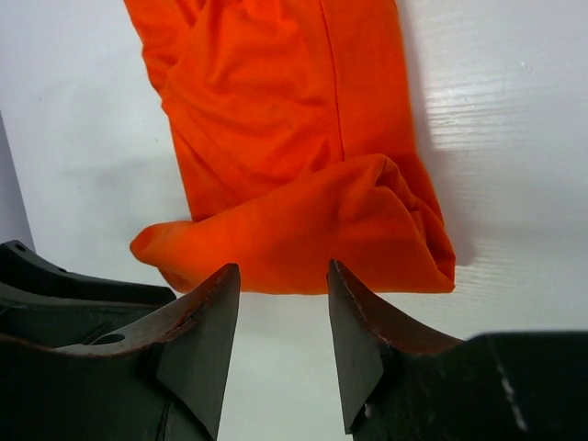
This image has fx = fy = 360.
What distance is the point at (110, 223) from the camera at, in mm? 420 millimetres.
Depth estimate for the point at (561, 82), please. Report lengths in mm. 156 millimetres.
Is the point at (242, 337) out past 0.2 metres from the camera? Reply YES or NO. YES.
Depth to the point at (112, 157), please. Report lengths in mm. 387 millimetres.
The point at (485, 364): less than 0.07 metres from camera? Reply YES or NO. YES.
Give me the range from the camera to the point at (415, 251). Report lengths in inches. 7.1 inches.
